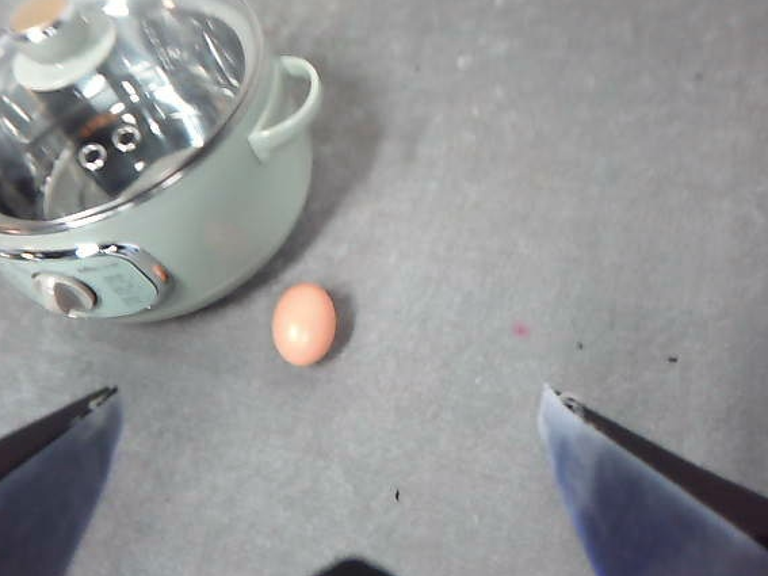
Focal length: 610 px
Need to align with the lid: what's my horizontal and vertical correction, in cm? 17.4 centimetres to the left, then 5.1 centimetres up
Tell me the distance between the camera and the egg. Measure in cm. 39.8 centimetres
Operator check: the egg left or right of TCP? left
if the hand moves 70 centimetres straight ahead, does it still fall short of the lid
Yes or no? no
